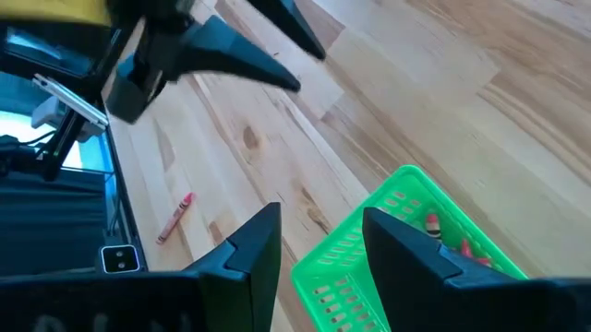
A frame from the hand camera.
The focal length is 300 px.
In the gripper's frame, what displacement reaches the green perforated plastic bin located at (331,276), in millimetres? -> right 11 mm / down 99 mm / forward 85 mm
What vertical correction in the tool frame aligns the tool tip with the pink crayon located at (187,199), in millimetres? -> down 119 mm
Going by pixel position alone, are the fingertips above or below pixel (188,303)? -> above
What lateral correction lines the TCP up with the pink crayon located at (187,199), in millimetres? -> left 158 mm
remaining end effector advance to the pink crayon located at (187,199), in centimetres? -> 25.0 cm
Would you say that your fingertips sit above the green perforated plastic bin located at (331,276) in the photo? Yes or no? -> yes
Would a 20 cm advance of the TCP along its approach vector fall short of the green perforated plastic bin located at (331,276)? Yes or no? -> no
